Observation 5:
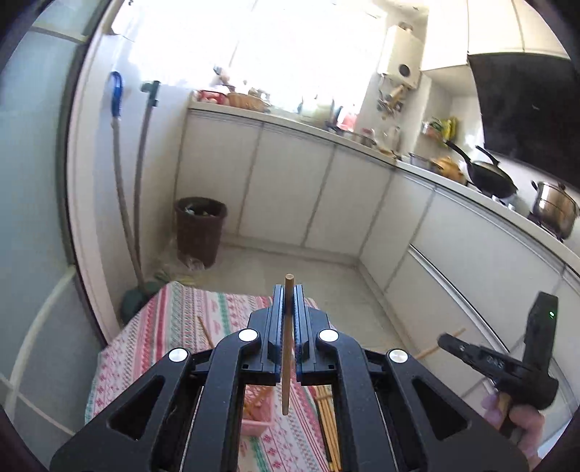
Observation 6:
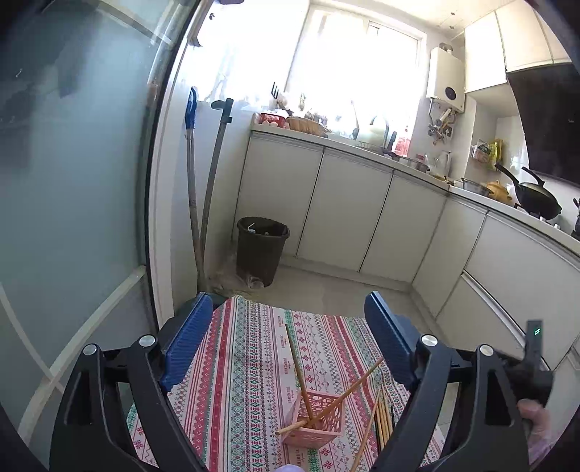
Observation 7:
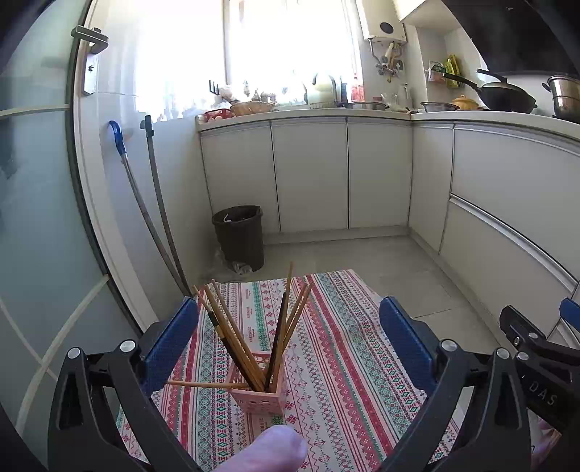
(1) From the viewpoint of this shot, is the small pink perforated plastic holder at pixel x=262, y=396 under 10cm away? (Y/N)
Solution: N
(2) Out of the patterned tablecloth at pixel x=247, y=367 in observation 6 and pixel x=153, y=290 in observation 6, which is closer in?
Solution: pixel x=153, y=290 in observation 6
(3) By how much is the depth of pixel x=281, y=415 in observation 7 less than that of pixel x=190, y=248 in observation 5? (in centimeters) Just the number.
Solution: 70.5
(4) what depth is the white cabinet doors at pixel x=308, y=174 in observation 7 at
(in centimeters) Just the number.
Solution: 118.5
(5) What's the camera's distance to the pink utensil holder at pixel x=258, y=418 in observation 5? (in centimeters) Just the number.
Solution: 27.6
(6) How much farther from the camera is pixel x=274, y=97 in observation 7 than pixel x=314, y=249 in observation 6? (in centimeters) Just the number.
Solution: 20.6
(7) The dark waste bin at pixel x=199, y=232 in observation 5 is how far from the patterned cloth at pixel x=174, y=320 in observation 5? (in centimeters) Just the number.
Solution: 55.5
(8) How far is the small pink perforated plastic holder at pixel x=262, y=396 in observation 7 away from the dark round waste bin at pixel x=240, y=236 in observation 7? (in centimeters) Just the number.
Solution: 85.4
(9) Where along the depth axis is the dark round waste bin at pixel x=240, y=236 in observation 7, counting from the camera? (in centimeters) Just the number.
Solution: 103.8
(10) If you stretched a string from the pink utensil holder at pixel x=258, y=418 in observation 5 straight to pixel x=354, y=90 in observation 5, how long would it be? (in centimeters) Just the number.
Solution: 205.1
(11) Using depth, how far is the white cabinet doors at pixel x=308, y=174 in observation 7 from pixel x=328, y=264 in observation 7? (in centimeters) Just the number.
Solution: 49.2
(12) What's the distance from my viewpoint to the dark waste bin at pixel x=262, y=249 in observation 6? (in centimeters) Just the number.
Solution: 101.7
